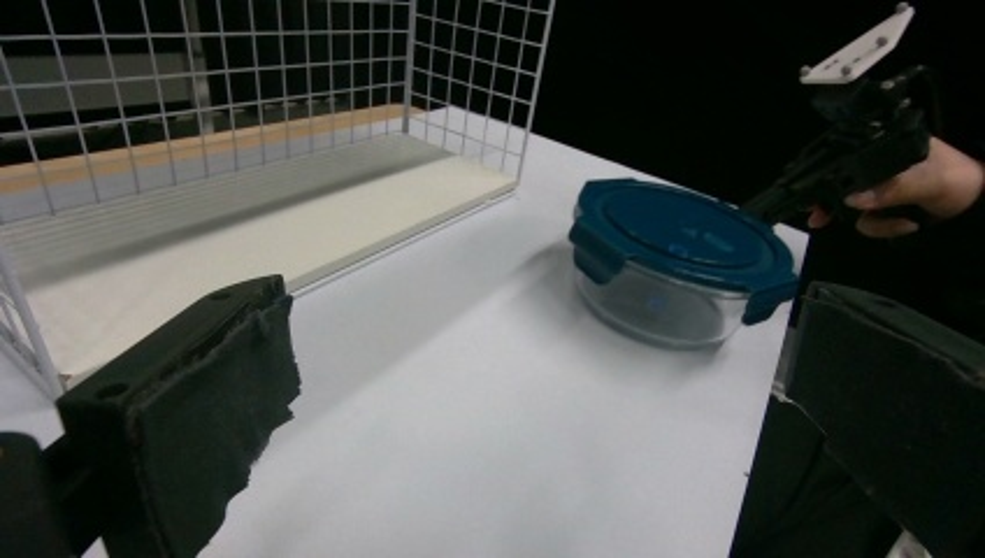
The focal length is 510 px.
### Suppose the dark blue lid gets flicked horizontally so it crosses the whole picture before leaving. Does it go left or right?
Left

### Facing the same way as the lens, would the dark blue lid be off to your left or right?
Right

